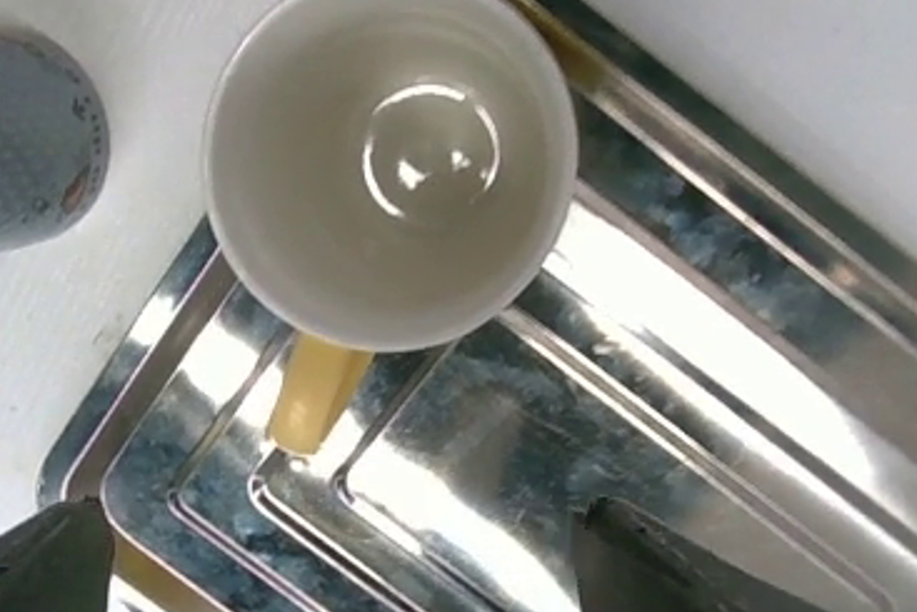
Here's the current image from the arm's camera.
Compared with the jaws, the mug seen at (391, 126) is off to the right.
